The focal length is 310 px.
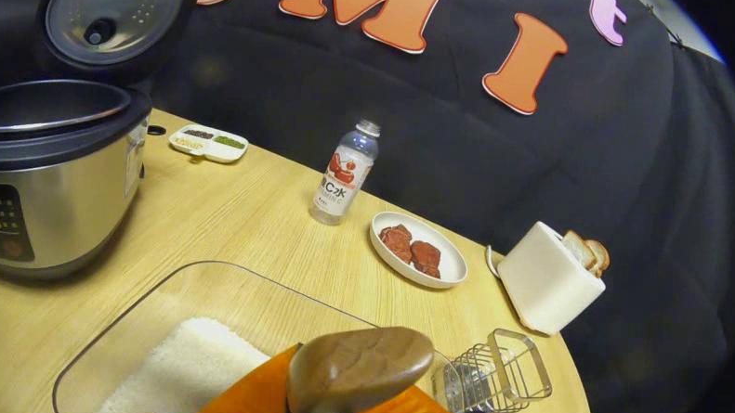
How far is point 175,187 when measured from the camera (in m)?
0.395

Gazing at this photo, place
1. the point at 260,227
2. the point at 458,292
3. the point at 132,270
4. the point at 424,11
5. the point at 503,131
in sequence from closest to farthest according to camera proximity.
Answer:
1. the point at 132,270
2. the point at 260,227
3. the point at 458,292
4. the point at 424,11
5. the point at 503,131

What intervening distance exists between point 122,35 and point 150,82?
0.612 meters

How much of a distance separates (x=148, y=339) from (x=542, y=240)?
2.128 feet

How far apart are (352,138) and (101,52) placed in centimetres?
38.3

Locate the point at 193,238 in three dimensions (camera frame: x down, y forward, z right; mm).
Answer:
(44, 321, -212)

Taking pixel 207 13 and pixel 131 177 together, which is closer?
pixel 131 177

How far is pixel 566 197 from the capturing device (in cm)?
72.7

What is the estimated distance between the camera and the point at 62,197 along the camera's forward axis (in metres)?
0.126

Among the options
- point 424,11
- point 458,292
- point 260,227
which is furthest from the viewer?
point 424,11

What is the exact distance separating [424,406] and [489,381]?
0.277 metres

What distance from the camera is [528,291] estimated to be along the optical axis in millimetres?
484

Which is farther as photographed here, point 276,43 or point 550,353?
point 276,43

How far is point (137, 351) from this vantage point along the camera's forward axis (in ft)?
0.518

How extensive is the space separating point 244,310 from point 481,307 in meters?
0.392

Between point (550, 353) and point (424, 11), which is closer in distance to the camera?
point (550, 353)

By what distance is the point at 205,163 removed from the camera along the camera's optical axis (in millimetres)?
511

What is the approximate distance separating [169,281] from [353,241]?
0.299m

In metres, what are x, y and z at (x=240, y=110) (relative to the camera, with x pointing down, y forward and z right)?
(-0.285, 0.682, -0.317)

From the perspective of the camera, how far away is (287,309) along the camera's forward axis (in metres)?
0.293

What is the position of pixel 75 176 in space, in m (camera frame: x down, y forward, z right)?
(-0.027, 0.132, -0.201)

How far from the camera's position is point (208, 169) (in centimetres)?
49.5

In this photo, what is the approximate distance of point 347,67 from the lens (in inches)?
24.42
